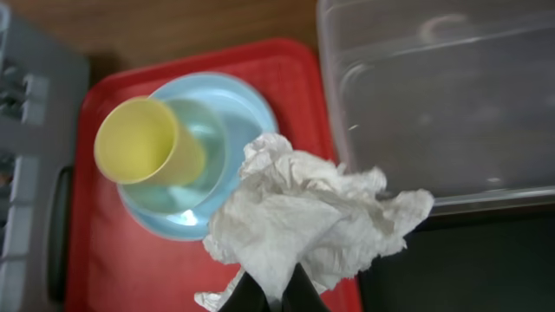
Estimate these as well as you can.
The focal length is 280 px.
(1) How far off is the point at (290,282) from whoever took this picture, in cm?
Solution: 6.7 centimeters
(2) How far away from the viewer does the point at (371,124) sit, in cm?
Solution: 29.8 centimeters
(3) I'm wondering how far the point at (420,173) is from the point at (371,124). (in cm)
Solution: 6.9 centimeters
